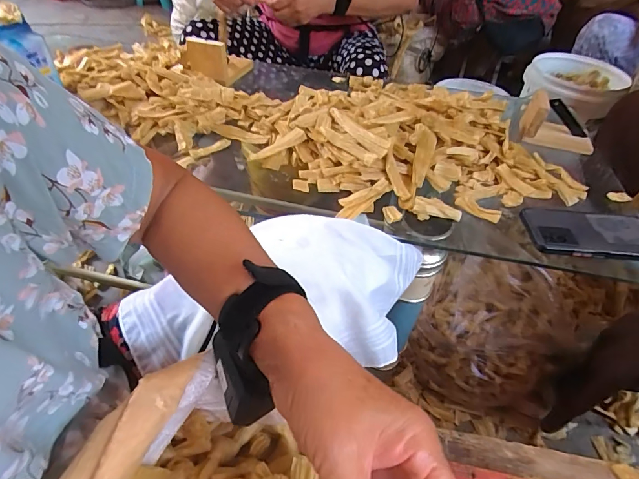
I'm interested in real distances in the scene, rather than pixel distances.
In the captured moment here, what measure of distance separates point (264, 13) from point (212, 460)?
1.08 meters

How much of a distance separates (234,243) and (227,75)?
1.808ft

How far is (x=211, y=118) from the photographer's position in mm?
611

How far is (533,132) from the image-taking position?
64.2 centimetres

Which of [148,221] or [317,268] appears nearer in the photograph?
[148,221]

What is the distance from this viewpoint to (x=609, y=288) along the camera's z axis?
772 millimetres

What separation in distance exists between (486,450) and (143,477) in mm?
280

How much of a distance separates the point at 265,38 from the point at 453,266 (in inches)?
30.51

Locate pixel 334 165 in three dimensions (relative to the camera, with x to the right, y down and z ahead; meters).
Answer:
(0.022, -0.107, 0.550)

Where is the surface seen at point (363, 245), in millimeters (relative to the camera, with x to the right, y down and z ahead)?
(53, 7, 457)

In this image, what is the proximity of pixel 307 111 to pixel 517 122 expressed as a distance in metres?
0.39

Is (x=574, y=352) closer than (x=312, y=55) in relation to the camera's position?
Yes

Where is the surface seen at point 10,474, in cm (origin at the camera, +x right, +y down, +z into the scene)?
(-18.7, 14.3, 23.1)

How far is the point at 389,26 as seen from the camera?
4.867 ft

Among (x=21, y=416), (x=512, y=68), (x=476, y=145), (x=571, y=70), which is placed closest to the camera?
(x=21, y=416)

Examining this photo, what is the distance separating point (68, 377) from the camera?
269mm

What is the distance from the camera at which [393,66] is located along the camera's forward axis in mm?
1662

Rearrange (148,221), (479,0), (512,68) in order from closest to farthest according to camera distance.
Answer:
1. (148,221)
2. (479,0)
3. (512,68)

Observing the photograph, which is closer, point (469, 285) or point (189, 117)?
point (189, 117)

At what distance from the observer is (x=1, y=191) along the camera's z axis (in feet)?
0.70

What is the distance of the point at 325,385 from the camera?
0.642 ft

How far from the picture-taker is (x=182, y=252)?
295 mm

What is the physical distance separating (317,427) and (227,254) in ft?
0.45
